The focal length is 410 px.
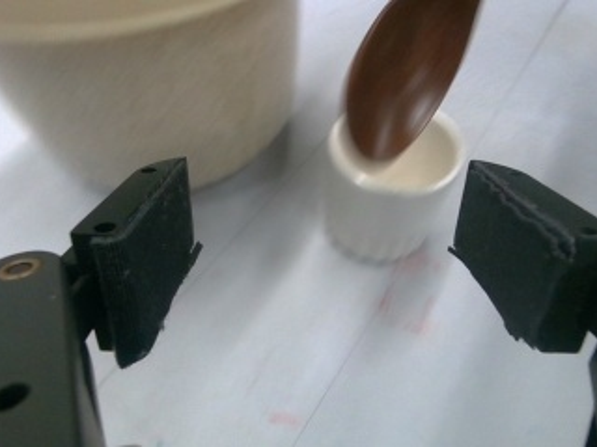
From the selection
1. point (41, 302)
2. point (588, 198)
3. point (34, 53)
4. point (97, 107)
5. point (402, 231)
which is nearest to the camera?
point (41, 302)

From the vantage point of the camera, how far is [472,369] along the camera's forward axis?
20.2cm

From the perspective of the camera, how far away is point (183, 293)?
22.5 centimetres

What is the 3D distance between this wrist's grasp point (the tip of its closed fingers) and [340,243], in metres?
0.130

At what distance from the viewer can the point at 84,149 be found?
0.207 meters

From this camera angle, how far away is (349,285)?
22.8 cm

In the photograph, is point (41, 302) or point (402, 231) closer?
point (41, 302)

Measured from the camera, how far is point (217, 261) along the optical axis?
23.6cm

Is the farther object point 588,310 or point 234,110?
point 234,110

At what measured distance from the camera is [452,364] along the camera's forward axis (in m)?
0.204

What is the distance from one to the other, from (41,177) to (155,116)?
5.30 inches

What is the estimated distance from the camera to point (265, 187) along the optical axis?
0.266 meters

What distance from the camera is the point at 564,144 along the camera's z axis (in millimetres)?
289

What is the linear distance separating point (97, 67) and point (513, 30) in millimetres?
365

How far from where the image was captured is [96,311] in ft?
0.258

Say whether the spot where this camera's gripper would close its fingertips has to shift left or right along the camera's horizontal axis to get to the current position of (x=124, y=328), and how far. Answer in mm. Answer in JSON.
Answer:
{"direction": "left", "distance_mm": 40}

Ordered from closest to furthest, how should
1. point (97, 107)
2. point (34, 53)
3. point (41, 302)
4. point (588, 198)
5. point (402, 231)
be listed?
point (41, 302) < point (34, 53) < point (97, 107) < point (402, 231) < point (588, 198)

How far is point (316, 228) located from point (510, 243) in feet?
0.534

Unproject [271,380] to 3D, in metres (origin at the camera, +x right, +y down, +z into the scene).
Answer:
(-0.013, 0.078, 0.199)

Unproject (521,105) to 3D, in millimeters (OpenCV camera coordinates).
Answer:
(173, -92, 312)

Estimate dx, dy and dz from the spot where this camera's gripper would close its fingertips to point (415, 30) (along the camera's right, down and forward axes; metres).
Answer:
(0.043, -0.074, 0.056)

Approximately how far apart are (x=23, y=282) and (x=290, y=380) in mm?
153

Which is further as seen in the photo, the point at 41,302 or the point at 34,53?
the point at 34,53

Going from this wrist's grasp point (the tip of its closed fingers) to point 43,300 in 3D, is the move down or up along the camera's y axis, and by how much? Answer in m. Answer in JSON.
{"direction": "down", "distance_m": 0.017}

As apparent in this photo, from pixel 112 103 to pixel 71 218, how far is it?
10.8cm

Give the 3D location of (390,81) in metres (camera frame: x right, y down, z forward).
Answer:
(0.039, -0.061, 0.173)

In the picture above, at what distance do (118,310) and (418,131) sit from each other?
0.485 ft
